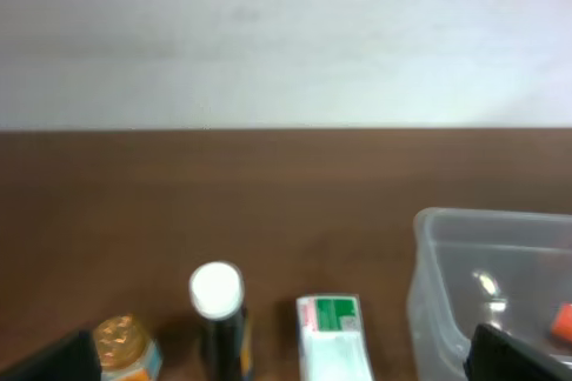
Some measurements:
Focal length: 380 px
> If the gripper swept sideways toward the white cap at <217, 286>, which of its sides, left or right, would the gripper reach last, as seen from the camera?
left
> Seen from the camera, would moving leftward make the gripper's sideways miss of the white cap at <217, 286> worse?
no
